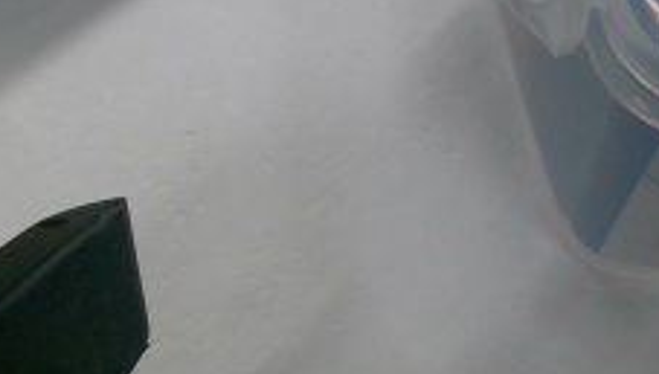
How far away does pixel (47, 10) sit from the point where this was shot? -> around 0.194 meters
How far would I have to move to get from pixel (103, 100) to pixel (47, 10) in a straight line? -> around 0.042 meters
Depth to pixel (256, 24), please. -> around 0.180 meters
